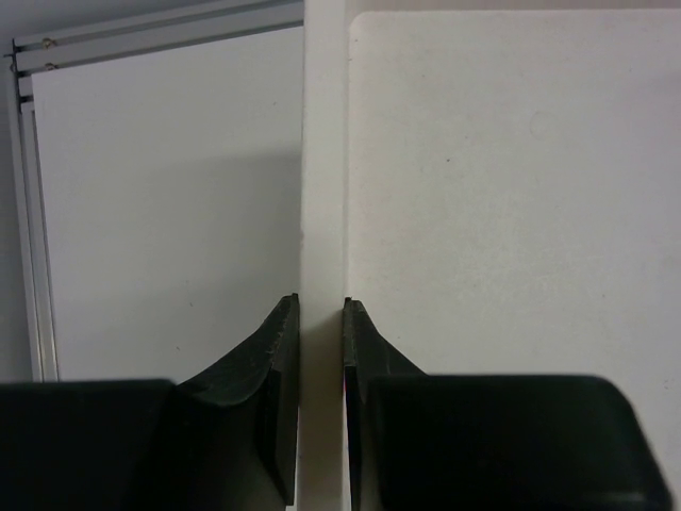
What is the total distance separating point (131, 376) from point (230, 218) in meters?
0.183

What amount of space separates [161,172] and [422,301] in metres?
0.354

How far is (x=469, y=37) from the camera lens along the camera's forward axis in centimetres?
17.8

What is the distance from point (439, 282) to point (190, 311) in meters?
0.310

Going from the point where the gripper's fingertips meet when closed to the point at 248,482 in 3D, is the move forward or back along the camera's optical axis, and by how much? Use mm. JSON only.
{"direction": "back", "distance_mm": 85}

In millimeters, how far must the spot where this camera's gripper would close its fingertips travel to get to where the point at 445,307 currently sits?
52

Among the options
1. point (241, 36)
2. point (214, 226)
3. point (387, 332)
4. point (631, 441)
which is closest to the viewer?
point (631, 441)

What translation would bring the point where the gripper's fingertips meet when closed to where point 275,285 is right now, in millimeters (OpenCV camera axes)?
(-62, 11, 262)

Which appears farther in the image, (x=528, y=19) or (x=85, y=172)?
(x=85, y=172)

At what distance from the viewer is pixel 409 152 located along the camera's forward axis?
17.4 centimetres

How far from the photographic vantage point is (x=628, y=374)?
167 mm

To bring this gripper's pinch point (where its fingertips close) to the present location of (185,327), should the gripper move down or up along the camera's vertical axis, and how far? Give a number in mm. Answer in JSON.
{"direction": "down", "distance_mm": 52}

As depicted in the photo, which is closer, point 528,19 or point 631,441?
point 631,441

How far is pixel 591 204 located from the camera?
0.566 feet

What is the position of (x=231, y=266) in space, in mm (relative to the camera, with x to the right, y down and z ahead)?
(-112, 11, 414)

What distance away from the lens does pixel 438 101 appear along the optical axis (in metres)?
0.176

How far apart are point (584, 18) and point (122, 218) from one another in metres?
0.416

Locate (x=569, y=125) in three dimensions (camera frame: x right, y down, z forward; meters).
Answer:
(0.096, -0.055, 0.176)

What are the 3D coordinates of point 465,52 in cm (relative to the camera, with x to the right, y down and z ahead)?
(5.2, -8.7, 17.8)

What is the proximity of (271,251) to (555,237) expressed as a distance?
0.954 ft

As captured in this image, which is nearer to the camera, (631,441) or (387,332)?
(631,441)

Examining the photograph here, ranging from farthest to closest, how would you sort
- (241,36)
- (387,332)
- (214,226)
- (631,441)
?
(241,36) → (214,226) → (387,332) → (631,441)

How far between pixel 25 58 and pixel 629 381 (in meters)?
0.630

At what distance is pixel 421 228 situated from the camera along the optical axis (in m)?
0.172

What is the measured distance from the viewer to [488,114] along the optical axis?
0.176 meters

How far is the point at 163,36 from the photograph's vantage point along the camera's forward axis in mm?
454

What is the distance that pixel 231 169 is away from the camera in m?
0.424
